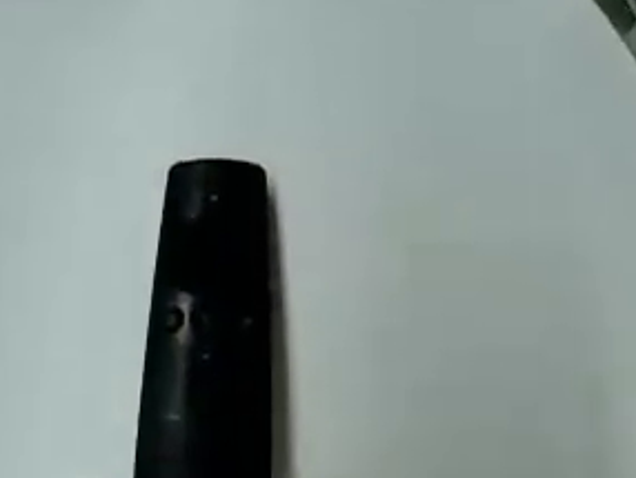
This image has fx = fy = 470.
I'd like the distance from the camera to point (372, 163).
A: 12.0cm
B: 19.8cm
Answer:
B
What's the camera's distance to point (36, 239)?
A: 34.9cm
B: 16.6cm
C: 154.6cm
D: 73.5cm
Answer:
B
Order point (301, 467) and point (110, 50) by distance to the camera: which is closest?
A: point (110, 50)
B: point (301, 467)
Answer:
B
